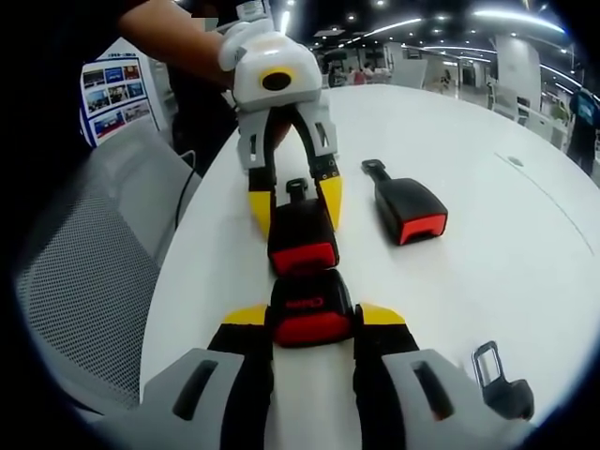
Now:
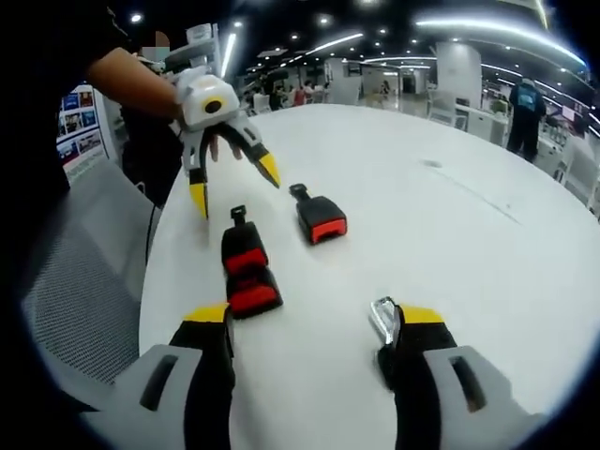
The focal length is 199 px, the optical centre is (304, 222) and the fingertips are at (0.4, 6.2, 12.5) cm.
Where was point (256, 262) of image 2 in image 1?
[322, 261]
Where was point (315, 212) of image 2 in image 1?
[405, 201]
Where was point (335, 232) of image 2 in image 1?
[429, 231]
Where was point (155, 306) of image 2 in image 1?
[170, 300]
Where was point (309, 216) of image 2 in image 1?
[399, 205]
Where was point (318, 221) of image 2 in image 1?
[412, 215]
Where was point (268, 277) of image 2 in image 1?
[338, 287]
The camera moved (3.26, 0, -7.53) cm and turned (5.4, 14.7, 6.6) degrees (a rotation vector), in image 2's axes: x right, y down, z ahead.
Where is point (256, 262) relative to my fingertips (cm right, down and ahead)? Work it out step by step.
Same point in image 1: (322, 261)
Lens distortion: small
Without the rotation = (322, 261) rotated by (-5.4, -14.7, -6.6) degrees = (276, 282)
Disparity in x = 276 - 256 = 20 px
Pixels from centre = 276 - 304 = -28 px
Depth = (focal length * move right - pixels from centre * move ahead) / disparity = (199 * 3.26 - (-28) * (-7.53)) / 20 = (648.74 - 210.84) / 20 = 437.9 / 20 = 21.9 cm
Right of the camera ≈ -5.5 cm
Down from the camera ≈ 4.6 cm
From the fingertips = (right, down, depth) - fingertips = (-5.5, 4.6, 21.9) - (0.4, 6.2, 12.5) = (-5.9, -1.6, 9.4) cm
Between the fingers? no
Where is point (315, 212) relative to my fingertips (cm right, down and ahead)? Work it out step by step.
Same point in image 1: (405, 201)
Lens distortion: too large to triangulate
Estimated depth ≈ 26.0 cm
Right of the camera = (x - centre x) * depth / focal length = (315 - 304) * 26.0 / 199 = 1.4 cm
Down from the camera = (y - centre y) * depth / focal length = (212 - 222) * 26.0 / 199 = -1.3 cm
From the fingertips = (right, down, depth) - fingertips = (1.4, -1.3, 26.0) - (0.4, 6.2, 12.5) = (1.0, -7.5, 13.5) cm
Between the fingers? no
